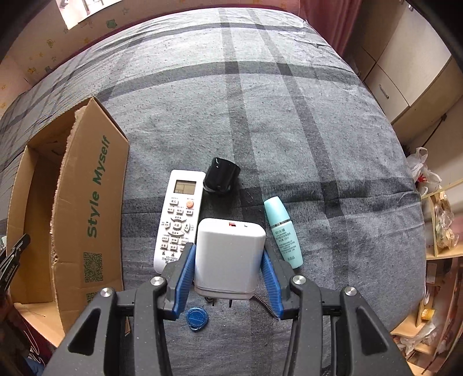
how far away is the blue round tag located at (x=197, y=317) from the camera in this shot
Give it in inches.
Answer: It's 7.0 inches away.
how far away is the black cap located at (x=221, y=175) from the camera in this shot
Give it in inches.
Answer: It's 7.9 inches away.
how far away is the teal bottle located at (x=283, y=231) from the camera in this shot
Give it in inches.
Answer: It's 7.5 inches away.
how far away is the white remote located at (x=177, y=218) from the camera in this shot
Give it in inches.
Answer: It's 8.0 inches away.
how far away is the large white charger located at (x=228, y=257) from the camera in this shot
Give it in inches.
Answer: It's 3.9 inches away.
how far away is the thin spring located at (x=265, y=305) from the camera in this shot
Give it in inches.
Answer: It's 7.3 inches away.
